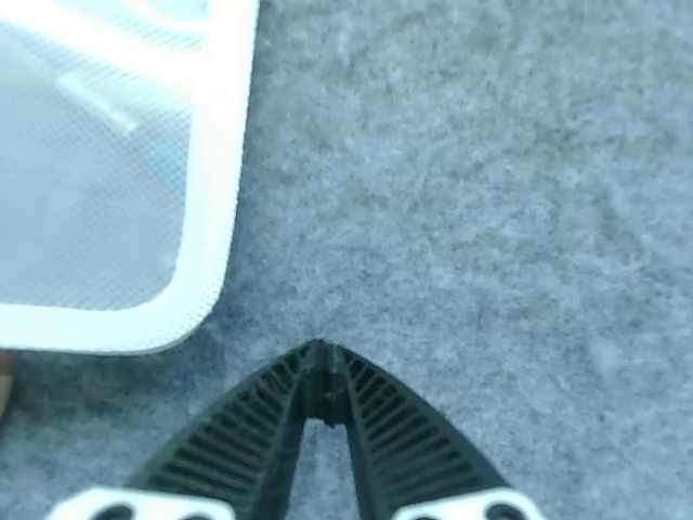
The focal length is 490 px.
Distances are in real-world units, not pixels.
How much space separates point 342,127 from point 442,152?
0.030 metres

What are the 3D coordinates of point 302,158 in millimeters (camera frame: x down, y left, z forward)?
(-30, 17, 144)

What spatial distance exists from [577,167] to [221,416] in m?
0.116

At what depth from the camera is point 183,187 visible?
142mm

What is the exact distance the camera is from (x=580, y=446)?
12.8cm

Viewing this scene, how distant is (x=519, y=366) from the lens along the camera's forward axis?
13.2cm

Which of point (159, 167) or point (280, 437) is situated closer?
point (280, 437)

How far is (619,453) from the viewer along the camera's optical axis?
0.127 m

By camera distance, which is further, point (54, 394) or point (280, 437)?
point (54, 394)

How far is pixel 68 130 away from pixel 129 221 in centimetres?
3.5

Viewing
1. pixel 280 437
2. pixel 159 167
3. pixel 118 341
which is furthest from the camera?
pixel 159 167

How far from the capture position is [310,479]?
127 millimetres

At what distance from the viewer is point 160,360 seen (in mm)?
135

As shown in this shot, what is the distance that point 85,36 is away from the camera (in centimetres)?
15.1

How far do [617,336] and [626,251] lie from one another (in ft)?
0.078

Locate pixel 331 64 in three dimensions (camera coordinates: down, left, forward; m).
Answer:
(-0.060, 0.009, 0.149)

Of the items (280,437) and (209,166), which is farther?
(209,166)

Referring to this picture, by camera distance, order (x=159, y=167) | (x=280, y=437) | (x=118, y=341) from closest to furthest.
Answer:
1. (x=280, y=437)
2. (x=118, y=341)
3. (x=159, y=167)

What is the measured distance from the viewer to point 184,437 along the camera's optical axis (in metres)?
0.089

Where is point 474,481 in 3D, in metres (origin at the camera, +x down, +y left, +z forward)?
(0.037, -0.019, 0.082)

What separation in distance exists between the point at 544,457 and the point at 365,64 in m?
0.122

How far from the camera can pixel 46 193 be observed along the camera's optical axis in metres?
0.141
